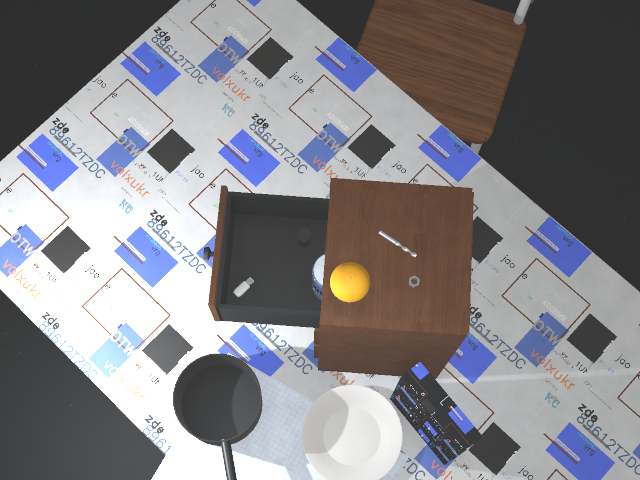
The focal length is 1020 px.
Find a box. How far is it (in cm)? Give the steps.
Pixel: (434, 414)
Endpoints: (402, 377), (464, 451)
Size in pixels = sqrt((464 - 402)^2 + (451 - 377)^2) = 97 px
Physical size ≈ 19.5 cm
Depth = focal length * physical size / size in pixels = 1020 * 19.5 / 97 = 205.1 cm
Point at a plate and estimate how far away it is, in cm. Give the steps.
Pixel: (352, 434)
Endpoints: (302, 432), (401, 432)
Size in pixels = 401 - 302 = 99 px
Physical size ≈ 23.0 cm
Depth = focal length * physical size / size in pixels = 1020 * 23.0 / 99 = 237.0 cm
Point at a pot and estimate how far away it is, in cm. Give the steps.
Pixel: (218, 402)
Endpoints: (195, 436), (258, 383)
Size in pixels = sqrt((258 - 195)^2 + (436 - 383)^2) = 82 px
Physical size ≈ 19.2 cm
Depth = focal length * physical size / size in pixels = 1020 * 19.2 / 82 = 238.8 cm
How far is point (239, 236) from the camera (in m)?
2.160
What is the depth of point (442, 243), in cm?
198.9
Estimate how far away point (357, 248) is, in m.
1.985
